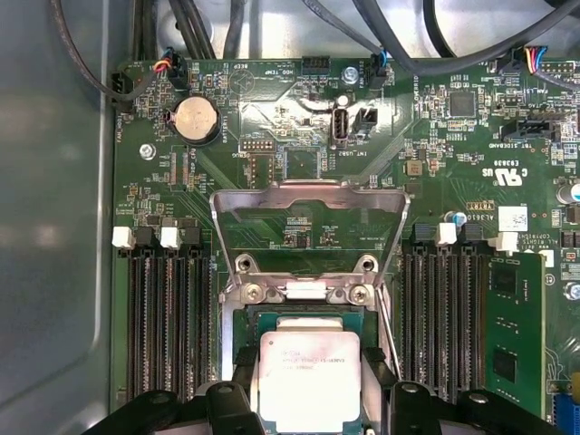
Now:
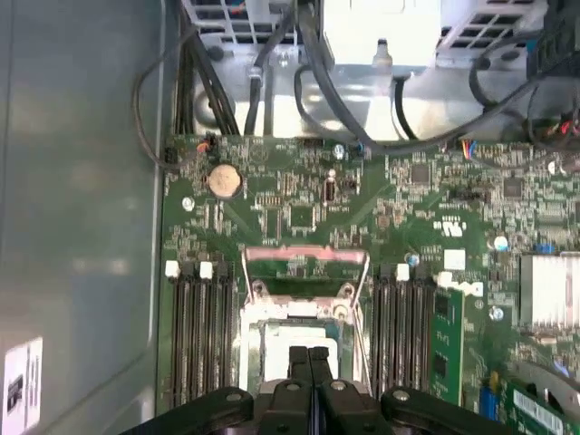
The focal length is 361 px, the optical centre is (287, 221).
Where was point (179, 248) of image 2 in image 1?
[137, 213]
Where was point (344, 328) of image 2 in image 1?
[366, 316]
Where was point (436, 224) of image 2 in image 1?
[486, 171]
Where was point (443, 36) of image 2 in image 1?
out of view
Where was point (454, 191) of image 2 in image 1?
[511, 124]
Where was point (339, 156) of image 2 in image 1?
[351, 83]
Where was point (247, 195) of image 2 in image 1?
[228, 138]
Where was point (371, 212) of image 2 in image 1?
[396, 157]
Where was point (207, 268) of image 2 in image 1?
[172, 235]
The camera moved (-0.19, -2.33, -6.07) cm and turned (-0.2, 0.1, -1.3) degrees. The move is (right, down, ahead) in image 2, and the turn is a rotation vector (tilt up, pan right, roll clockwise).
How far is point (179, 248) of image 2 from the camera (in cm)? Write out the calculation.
In image 1: (137, 213)
Lens distortion: small
With the camera's turn undone = (137, 213) rotated by (0.2, -0.1, 1.3) degrees = (136, 208)
Disparity in x = 136 - 179 = -43 px
Pixels from centre = 136 - 287 = -151 px
Depth = (focal length * move right - pixels from centre * move ahead) / disparity = (361 * (-0.19) - (-151) * (-6.07)) / (-43) = (-68.59 - 916.57) / (-43) = -985.16 / (-43) = 22.9 cm
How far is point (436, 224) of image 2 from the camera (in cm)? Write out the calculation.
In image 1: (486, 171)
Lens distortion: small
With the camera's turn undone = (486, 171) rotated by (0.2, -0.1, 1.3) degrees = (486, 174)
Disparity in x = 486 - 436 = 50 px
Pixels from centre = 486 - 287 = 199 px
Depth = (focal length * move right - pixels from centre * move ahead) / disparity = (361 * (-0.19) - 199 * (-6.07)) / 50 = (-68.59 - (-1207.93)) / 50 = 1139.34 / 50 = 22.8 cm
